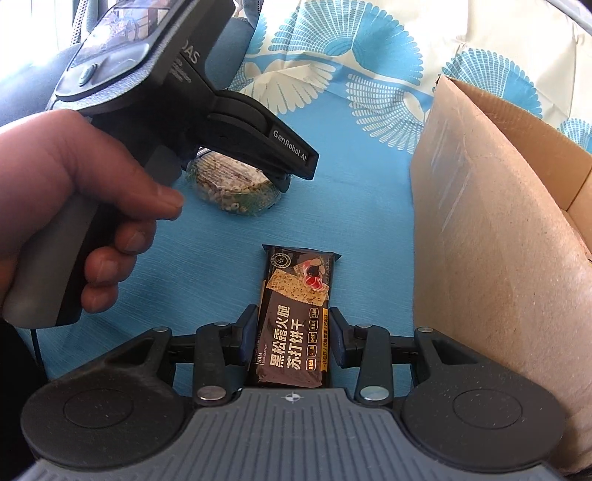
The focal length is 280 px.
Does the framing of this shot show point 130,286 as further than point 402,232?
No

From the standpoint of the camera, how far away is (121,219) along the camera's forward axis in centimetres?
10.5

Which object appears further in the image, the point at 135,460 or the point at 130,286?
the point at 130,286

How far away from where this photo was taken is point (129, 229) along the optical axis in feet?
0.340

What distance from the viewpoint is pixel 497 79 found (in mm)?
338

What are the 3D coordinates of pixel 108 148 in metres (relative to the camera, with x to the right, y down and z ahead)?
(-0.065, -0.035, 0.077)

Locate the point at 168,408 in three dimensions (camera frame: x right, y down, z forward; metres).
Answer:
(-0.027, 0.035, 0.049)

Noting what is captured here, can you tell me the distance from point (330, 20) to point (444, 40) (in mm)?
209

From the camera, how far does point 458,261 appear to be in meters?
0.130

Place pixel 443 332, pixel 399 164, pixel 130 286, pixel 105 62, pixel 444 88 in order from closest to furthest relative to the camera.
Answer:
pixel 105 62 → pixel 443 332 → pixel 130 286 → pixel 444 88 → pixel 399 164

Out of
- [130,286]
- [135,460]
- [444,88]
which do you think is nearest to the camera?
[135,460]

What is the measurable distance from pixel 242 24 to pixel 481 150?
53.0 centimetres

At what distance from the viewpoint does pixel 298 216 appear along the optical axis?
0.241 metres

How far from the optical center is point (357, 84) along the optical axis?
1.295 feet

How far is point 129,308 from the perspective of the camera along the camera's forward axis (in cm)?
16.5

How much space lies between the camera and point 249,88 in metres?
0.362

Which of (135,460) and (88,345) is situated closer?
(135,460)

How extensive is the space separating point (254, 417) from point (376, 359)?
40mm

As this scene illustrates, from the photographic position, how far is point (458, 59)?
0.342m

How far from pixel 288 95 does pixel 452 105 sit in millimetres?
269

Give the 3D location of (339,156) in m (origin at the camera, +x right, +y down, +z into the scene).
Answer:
(0.056, -0.111, 0.321)

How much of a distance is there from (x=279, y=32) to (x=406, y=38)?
22.6cm

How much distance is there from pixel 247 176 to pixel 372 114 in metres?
0.279
